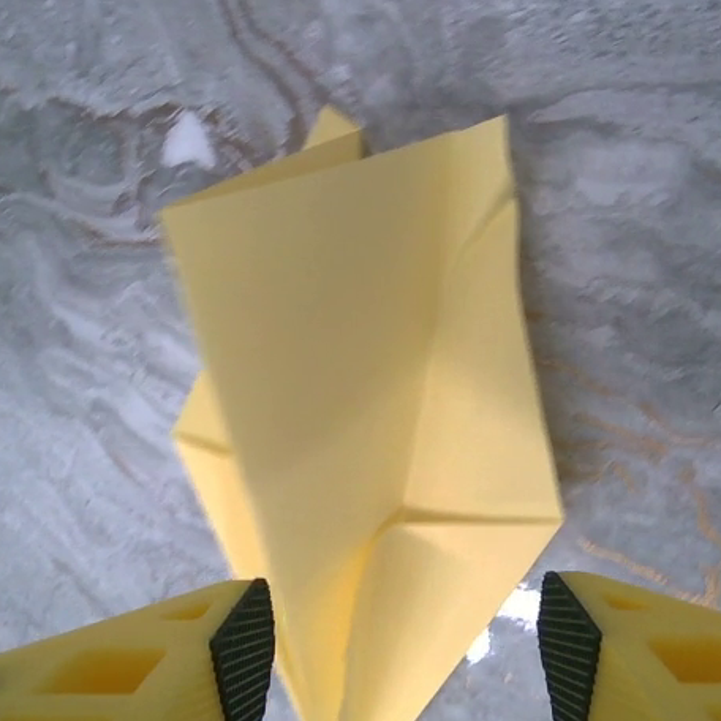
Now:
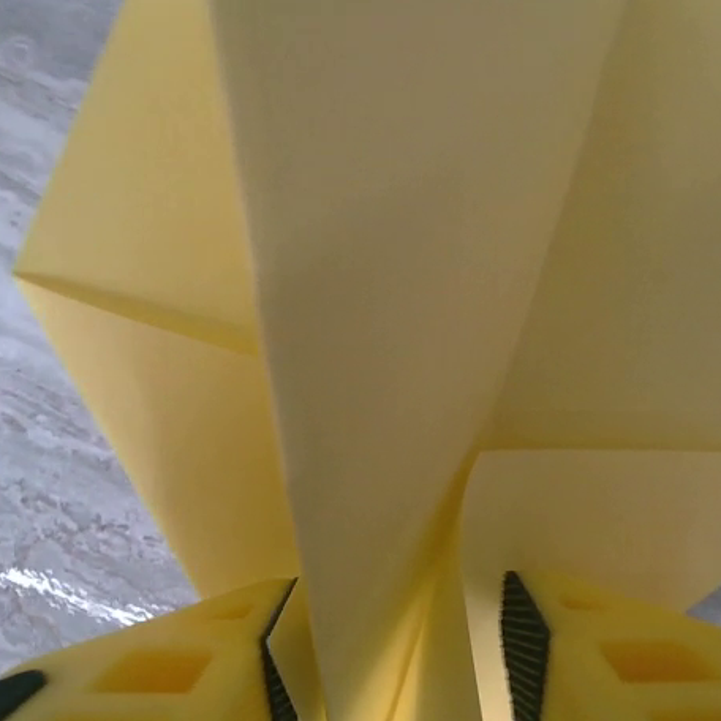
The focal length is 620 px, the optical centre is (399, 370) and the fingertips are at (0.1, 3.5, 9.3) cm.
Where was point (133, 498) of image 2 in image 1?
[224, 553]
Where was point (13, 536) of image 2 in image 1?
[163, 577]
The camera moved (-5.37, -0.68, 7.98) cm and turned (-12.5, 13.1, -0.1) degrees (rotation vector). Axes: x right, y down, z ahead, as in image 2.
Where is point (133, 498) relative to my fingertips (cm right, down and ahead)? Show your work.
In image 1: (224, 553)
Lens distortion: small
Corrected for the turn = (224, 553) rotated by (12.5, -13.1, 0.1) degrees = (68, 422)
Shift in y = 422 - 498 = -76 px
Pixels from centre = 422 - 370 = 52 px
Depth = (focal length * move down - pixels from centre * move ahead) / shift = (620 * (-0.68) - 52 * 7.98) / (-76) = (-421.6 - 414.96) / (-76) = -836.56 / (-76) = 11.0 cm
Right of the camera = (x - centre x) * depth / focal length = (133 - 399) * 11.0 / 620 = -4.7 cm
Down from the camera = (y - centre y) * depth / focal length = (498 - 370) * 11.0 / 620 = 2.3 cm
From the fingertips = (right, down, depth) - fingertips = (-4.7, 2.3, 11.0) - (0.1, 3.5, 9.3) = (-4.8, -1.2, 1.7) cm
Between the fingers? no
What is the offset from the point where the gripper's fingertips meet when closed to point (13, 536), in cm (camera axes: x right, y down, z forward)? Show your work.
In image 1: (163, 577)
Lens distortion: small
Corrected for the turn = (163, 577) rotated by (12.5, -13.1, 0.1) degrees = (-1, 449)
Shift in y = 449 - 536 = -87 px
Pixels from centre = 449 - 370 = 79 px
Depth = (focal length * move down - pixels from centre * move ahead) / shift = (620 * (-0.68) - 79 * 7.98) / (-87) = (-421.6 - 630.42) / (-87) = -1052.02 / (-87) = 12.1 cm
Right of the camera = (x - centre x) * depth / focal length = (13 - 399) * 12.1 / 620 = -7.5 cm
Down from the camera = (y - centre y) * depth / focal length = (536 - 370) * 12.1 / 620 = 3.2 cm
From the fingertips = (right, down, depth) - fingertips = (-7.5, 3.2, 12.1) - (0.1, 3.5, 9.3) = (-7.6, -0.3, 2.8) cm
Between the fingers? no
